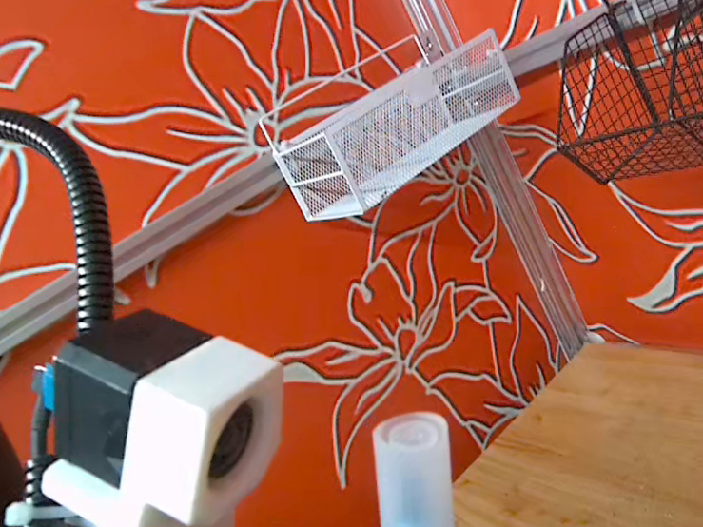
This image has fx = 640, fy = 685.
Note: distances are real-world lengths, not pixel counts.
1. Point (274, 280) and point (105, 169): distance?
21.1 cm
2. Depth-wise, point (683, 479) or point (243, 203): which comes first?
point (683, 479)
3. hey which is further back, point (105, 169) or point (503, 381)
point (503, 381)
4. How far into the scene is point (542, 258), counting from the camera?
90.9 cm
